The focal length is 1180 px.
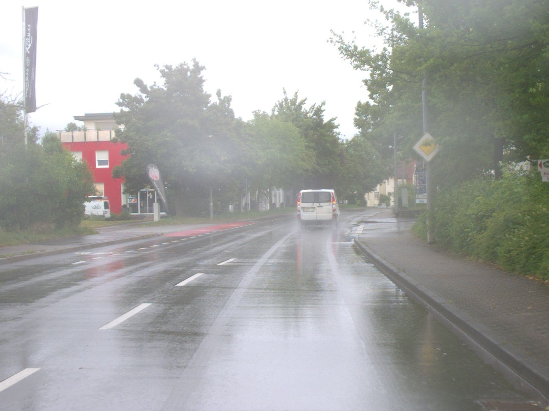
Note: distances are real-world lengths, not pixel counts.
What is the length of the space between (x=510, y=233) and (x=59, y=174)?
64.9ft

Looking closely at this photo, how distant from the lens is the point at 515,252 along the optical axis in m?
20.7

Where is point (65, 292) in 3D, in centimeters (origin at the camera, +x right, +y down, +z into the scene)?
(-676, 280, 3809)

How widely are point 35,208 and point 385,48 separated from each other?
490 inches

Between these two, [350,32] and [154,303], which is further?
[350,32]

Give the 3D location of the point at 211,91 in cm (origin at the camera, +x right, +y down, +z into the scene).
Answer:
(-366, -655, 6805)

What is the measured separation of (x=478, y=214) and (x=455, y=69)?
24.6 feet

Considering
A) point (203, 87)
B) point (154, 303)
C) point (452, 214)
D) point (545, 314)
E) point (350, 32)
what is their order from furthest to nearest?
1. point (203, 87)
2. point (350, 32)
3. point (452, 214)
4. point (154, 303)
5. point (545, 314)

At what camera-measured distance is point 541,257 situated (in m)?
19.0

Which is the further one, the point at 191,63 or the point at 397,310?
the point at 191,63

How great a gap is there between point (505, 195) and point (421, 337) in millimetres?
7782

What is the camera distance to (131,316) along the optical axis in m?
14.3

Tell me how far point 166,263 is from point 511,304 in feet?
175

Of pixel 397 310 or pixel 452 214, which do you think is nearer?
pixel 452 214

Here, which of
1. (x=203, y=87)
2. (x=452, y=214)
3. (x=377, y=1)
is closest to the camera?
(x=452, y=214)

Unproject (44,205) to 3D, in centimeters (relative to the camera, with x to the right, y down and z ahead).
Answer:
(-738, -1, 3772)

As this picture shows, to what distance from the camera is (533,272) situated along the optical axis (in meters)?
19.4

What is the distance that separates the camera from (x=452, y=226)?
28734 millimetres

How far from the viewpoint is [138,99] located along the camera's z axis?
7027 cm

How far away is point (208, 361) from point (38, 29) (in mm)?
30004

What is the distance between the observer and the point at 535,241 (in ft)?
64.0

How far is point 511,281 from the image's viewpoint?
18.6 m

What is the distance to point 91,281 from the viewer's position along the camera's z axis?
42327 millimetres
